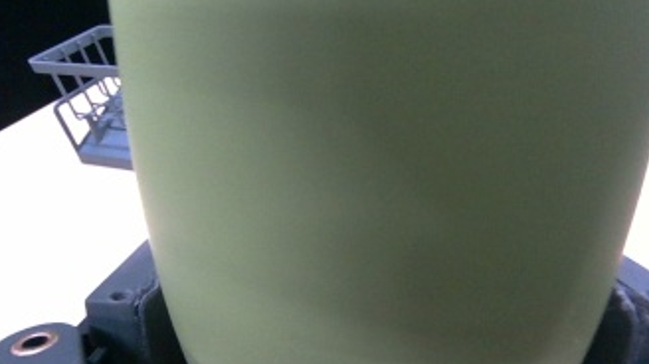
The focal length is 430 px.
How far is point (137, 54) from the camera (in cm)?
4.8
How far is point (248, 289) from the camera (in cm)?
5.3
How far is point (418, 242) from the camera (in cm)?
4.6
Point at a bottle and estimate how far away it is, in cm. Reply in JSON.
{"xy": [396, 206], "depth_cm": 4.4}
